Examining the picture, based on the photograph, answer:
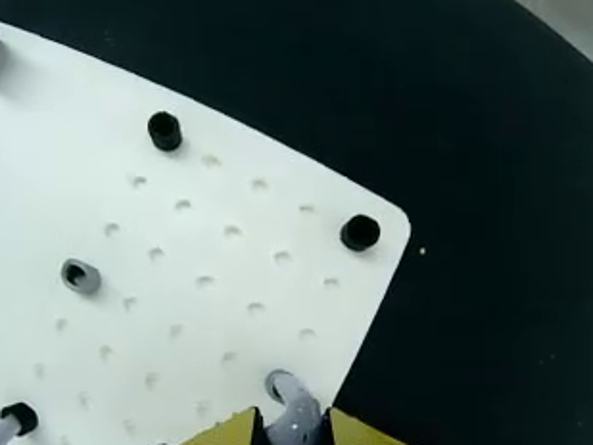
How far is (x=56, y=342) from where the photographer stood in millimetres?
124

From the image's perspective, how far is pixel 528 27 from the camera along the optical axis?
21.6 cm

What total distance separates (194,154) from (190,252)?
3.7 centimetres

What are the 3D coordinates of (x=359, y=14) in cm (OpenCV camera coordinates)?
(3.3, -10.9, 18.9)

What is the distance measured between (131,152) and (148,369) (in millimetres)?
81

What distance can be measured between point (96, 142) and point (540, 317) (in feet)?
0.695

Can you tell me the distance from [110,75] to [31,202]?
0.201ft

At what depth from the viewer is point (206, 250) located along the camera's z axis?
0.141m

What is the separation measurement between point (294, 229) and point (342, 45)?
0.097 meters

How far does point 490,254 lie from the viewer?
0.169 m

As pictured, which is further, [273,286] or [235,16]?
[235,16]

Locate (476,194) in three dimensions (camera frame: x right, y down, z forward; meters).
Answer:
(0.083, -0.014, 0.175)

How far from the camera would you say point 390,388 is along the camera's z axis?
5.83 inches

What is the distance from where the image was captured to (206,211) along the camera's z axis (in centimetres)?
14.4

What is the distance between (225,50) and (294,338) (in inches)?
5.02

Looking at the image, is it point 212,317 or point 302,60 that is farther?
point 302,60

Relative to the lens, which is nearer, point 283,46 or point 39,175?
point 39,175

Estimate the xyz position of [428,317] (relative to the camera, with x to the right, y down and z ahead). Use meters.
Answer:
(0.055, 0.039, 0.157)

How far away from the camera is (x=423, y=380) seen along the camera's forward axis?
15.1 cm

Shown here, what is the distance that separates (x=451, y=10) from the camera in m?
0.203

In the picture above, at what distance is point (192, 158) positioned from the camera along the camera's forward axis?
14.8 centimetres
